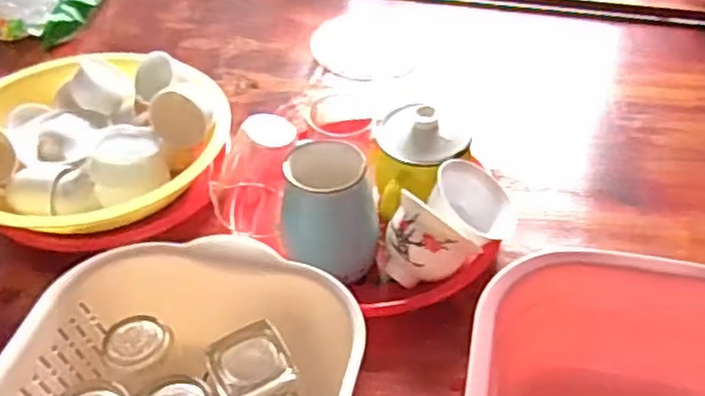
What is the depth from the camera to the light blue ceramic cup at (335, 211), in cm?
58.0
